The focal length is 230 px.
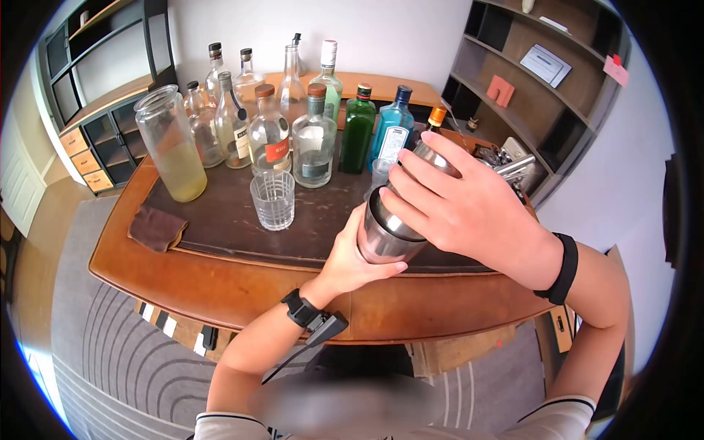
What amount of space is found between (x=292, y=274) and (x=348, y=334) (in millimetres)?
143

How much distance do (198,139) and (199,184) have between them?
117mm

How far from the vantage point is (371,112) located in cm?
44.8

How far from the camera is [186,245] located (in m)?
0.385

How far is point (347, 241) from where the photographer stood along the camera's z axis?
297mm

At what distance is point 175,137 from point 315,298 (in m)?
0.411

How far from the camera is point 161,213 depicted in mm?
431

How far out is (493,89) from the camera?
1.062m

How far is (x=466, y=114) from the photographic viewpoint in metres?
1.468

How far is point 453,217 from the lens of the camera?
0.163 meters

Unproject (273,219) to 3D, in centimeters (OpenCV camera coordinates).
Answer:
(-11.8, 1.5, 40.5)

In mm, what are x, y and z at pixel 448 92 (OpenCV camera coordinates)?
(866, -925, 1411)

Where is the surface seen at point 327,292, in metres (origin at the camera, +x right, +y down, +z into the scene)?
(-0.013, 0.109, 0.292)

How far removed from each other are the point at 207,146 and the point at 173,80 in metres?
1.227

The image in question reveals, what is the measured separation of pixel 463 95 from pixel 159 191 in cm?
189.2

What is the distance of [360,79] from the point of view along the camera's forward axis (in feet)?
4.328

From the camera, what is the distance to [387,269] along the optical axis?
0.869 feet
